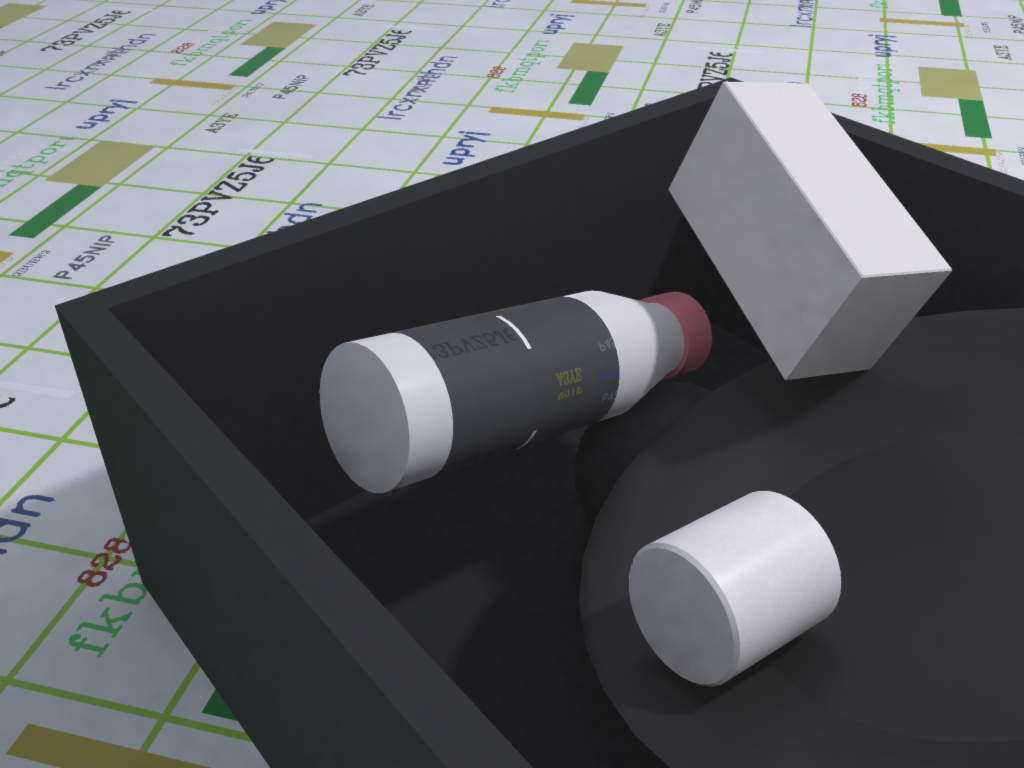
nearest pick (the cylinder at (734, 586), the bottle at (499, 380)):
The cylinder
the block at (803, 230) vs the spot at (157, 404) depth delta:
4.2 centimetres
the bottle at (499, 380) ↔ the block at (803, 230) distance:
10.4 centimetres
distance from camera to the spot at (187, 753):
33.0 centimetres
3D distance between the cylinder at (734, 586) and the spot at (605, 261):
22.8 centimetres
larger camera distance the spot at (41, 103) or the spot at (434, 293):
The spot at (41, 103)
the spot at (969, 668) depth from viewpoint:
25.6 centimetres
the spot at (465, 213) depth (from camera):
39.0 centimetres
